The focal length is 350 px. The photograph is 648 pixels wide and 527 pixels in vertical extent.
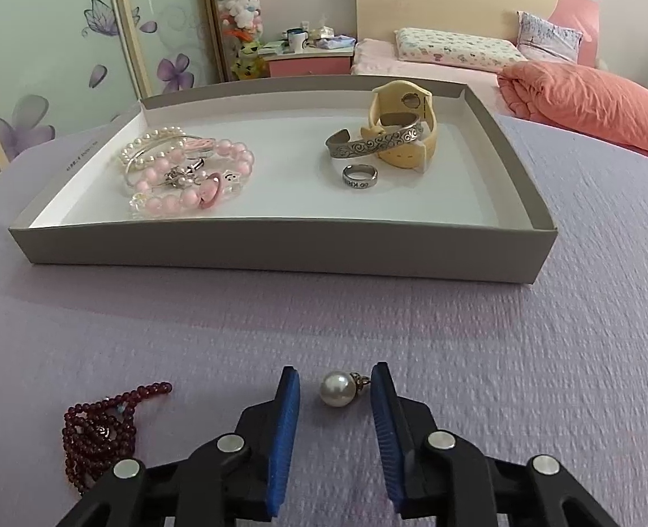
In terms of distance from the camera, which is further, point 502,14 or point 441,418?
point 502,14

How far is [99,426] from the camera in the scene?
0.110 meters

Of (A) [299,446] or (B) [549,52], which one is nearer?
(A) [299,446]

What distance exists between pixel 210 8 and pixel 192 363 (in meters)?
2.293

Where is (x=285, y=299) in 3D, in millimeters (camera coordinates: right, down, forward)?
(-17, 16, 157)

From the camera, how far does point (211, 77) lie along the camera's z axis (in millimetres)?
1889

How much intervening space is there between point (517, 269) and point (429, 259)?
0.043 m

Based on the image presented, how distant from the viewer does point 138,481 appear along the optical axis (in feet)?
0.190

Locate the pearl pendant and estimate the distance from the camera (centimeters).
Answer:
[338,388], 11.6 centimeters

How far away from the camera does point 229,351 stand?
0.458 feet

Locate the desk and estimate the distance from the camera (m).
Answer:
(591, 374), 0.115 m

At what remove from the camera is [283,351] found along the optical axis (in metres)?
0.138

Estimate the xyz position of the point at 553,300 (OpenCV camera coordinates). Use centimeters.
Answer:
(11.3, 1.7, 14.4)

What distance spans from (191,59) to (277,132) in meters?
1.859

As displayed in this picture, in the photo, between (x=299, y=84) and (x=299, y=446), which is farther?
(x=299, y=84)

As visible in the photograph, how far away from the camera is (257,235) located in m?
0.148

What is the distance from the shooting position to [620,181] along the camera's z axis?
221 millimetres

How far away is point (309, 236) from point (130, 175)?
19.8 centimetres

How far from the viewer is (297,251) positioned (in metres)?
0.152
